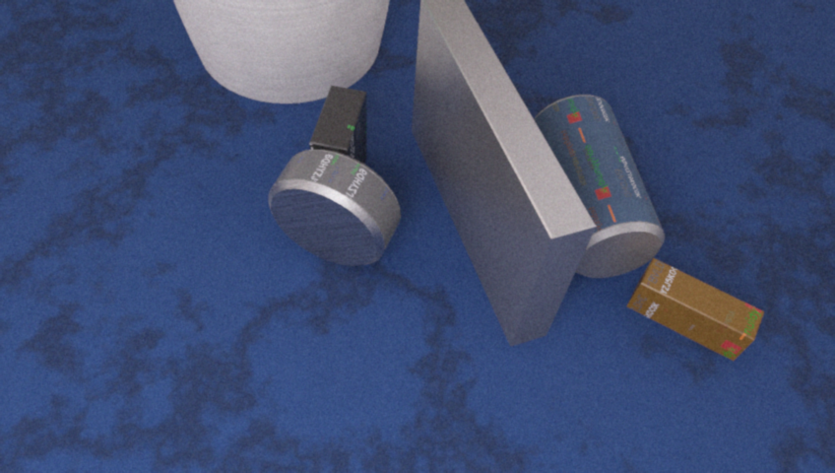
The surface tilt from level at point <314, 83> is 81 degrees.
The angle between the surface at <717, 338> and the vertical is 0 degrees.
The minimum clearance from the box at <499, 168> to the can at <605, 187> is 1.1 inches.
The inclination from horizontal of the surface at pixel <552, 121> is 44 degrees.
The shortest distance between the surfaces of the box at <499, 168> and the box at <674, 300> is 2.5 inches.
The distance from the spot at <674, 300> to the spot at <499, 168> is 6.1 inches.
